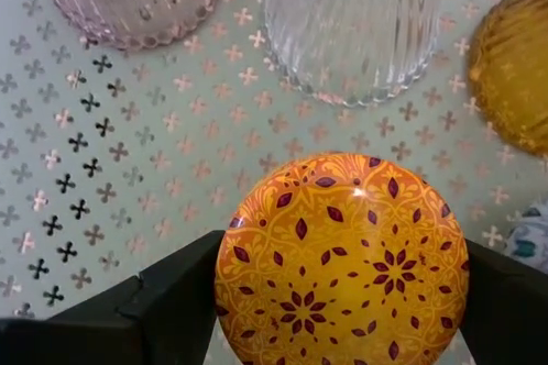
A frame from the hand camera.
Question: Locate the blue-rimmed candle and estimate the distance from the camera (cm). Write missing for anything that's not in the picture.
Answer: missing

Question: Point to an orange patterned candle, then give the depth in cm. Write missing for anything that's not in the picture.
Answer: (343, 263), 7.8 centimeters

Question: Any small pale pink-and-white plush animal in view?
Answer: no

